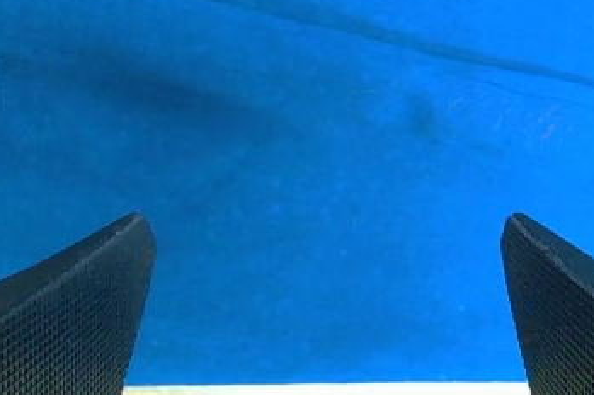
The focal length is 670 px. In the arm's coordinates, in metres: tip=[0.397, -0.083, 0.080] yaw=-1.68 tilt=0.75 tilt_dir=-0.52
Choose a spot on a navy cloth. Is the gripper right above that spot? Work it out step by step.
Navy cloth: at (325, 2)
Where the gripper would land: (260, 169)
Offset right in the image: about 0.021 m
Offset up in the image: about 0.051 m
Image right, in the arm's axes = (cos(yaw), sin(yaw)) = (cos(-1.68), sin(-1.68)) = (-0.109, -0.994)
Image up, in the arm's axes = (-sin(yaw), cos(yaw)) = (0.994, -0.109)
Move = offset right * image right + offset up * image up = 0.021 * (-0.109, -0.994) + 0.051 * (0.994, -0.109) = (0.048, -0.026) m
New position = tip + move = (0.397, -0.083) + (0.048, -0.026) = (0.445, -0.109) m
Distance to move = sqrt(0.048^2 + (-0.026)^2) = 0.055 m
Lined up (within 0.02 m)? 0.055 >= 0.02, so no
